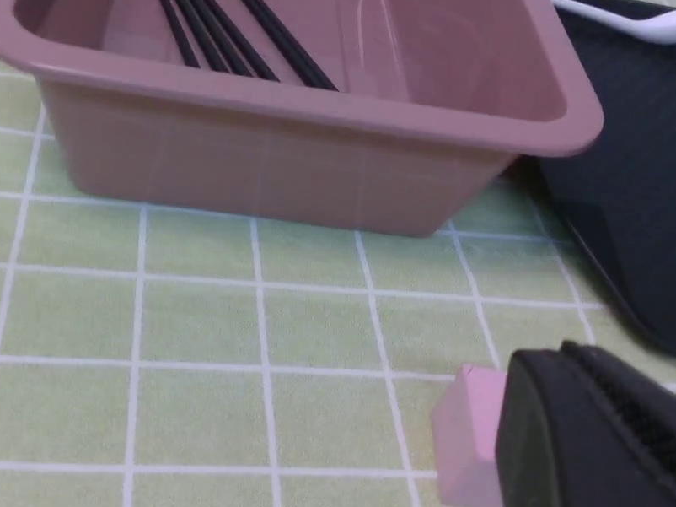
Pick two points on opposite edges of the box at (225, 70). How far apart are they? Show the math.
Physical span ~ 21.0 cm
Edge pixels: (23, 70), (582, 70)
Span in the image = 582 - 23 = 559 px
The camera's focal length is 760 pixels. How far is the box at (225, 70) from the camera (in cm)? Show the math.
Depth = focal length * physical span / span in the image = 760 * 21.0 / 559 = 28.6 cm
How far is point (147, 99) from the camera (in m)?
0.259
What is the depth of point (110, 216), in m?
0.318
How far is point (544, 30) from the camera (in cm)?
31.7
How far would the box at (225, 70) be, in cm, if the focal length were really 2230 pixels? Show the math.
Depth = focal length * physical span / span in the image = 2230 * 21.0 / 559 = 83.8 cm
